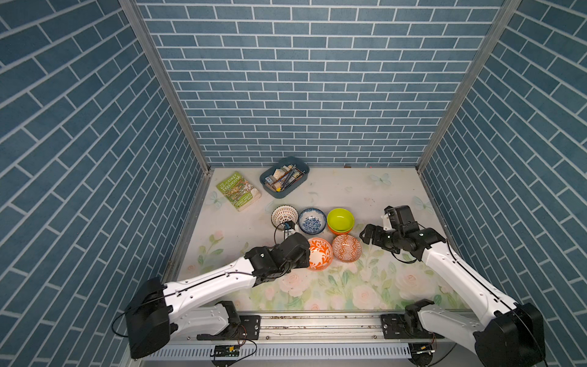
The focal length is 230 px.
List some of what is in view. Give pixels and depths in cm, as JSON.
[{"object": "lime green plastic bowl", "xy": [340, 220], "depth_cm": 98.5}, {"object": "green paperback book", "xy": [241, 194], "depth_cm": 107.7}, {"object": "teal plastic bin", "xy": [289, 176], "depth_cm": 116.0}]
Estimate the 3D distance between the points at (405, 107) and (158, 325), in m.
1.104
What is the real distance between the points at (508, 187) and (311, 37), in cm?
83.0
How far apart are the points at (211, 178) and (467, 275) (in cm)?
113.1
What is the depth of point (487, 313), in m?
0.422
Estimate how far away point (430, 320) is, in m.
0.606
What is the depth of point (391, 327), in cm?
74.7
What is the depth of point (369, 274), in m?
0.870
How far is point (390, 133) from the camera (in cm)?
111.1
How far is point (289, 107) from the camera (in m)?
0.997
